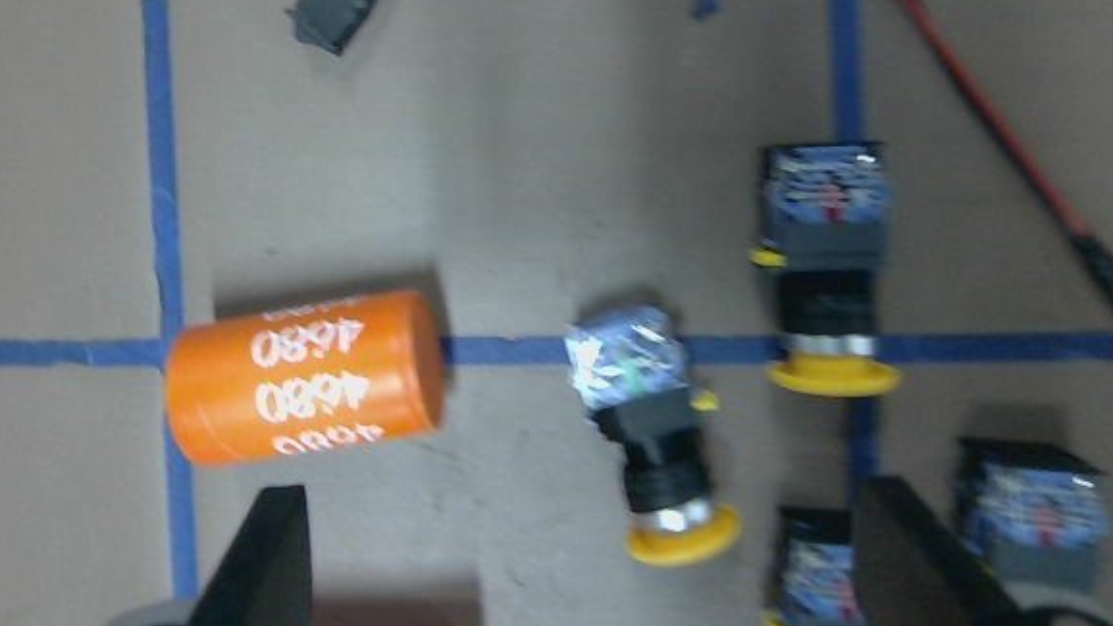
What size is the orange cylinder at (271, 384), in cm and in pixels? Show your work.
True span: about 8.7 cm
Edge pixels: (167, 400), (439, 359)
Apparent span = sqrt((439 - 167)^2 + (400 - 359)^2) = 275 px
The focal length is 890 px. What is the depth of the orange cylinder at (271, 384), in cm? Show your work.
Depth = focal length * true span / apparent span = 890 * 8.7 / 275 = 28.2 cm
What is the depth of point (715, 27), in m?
0.304
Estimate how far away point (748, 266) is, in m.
0.309
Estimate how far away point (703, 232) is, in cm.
30.9
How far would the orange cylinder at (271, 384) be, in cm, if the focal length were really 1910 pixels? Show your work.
Depth = focal length * true span / apparent span = 1910 * 8.7 / 275 = 60.4 cm
